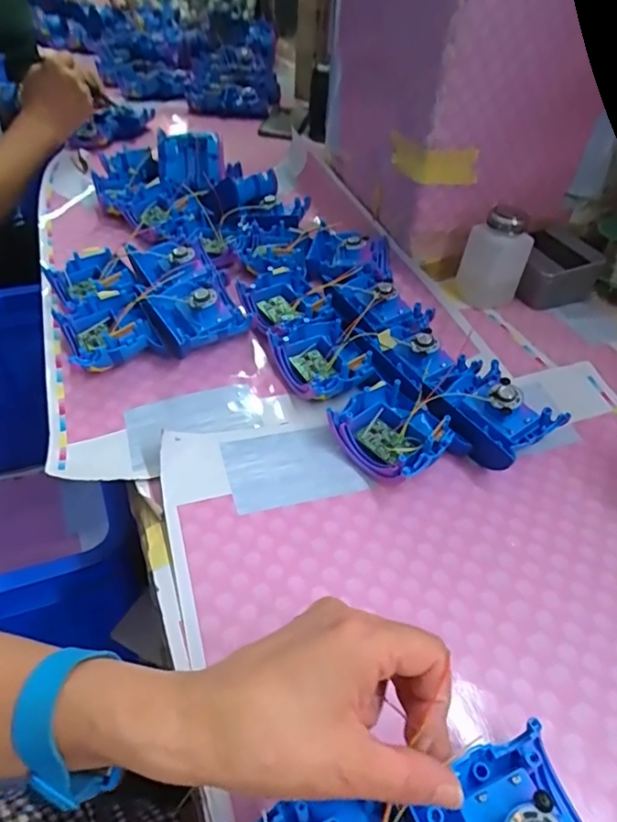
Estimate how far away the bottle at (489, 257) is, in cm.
59.8
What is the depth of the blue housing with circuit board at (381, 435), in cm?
43.1
